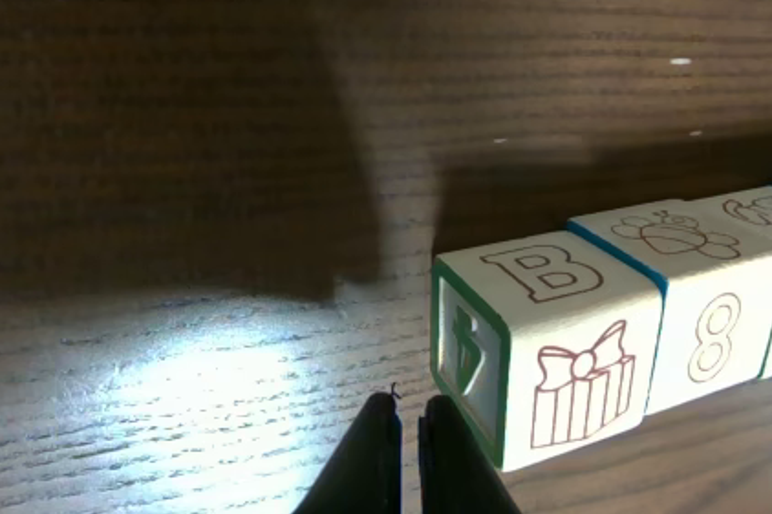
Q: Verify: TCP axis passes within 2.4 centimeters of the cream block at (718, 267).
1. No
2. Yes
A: 1. No
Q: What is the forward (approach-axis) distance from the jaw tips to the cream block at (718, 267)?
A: 1.9 centimeters.
